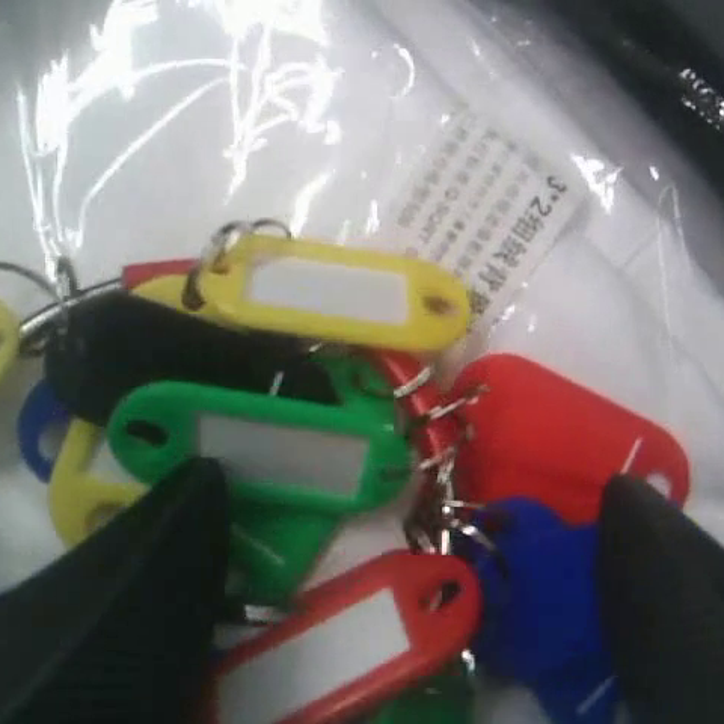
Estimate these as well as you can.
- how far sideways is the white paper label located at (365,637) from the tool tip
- Left: 0.3 inches
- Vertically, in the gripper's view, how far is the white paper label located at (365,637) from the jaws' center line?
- Down: 0.2 inches
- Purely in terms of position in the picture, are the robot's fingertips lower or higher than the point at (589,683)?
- Higher
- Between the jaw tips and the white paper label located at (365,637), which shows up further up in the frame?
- The jaw tips
